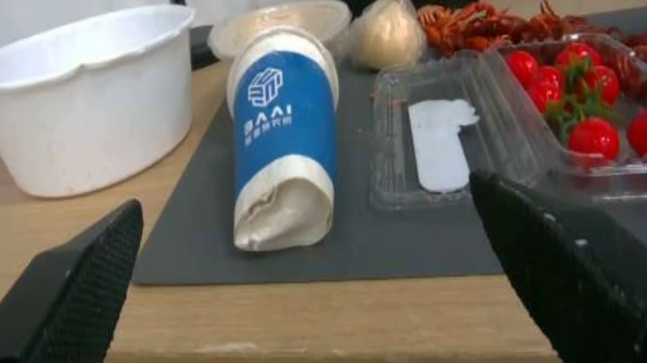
The real width of the blue paper cup is roughly 7 cm.
Looking through the camera, the blue paper cup is about 28 cm away.
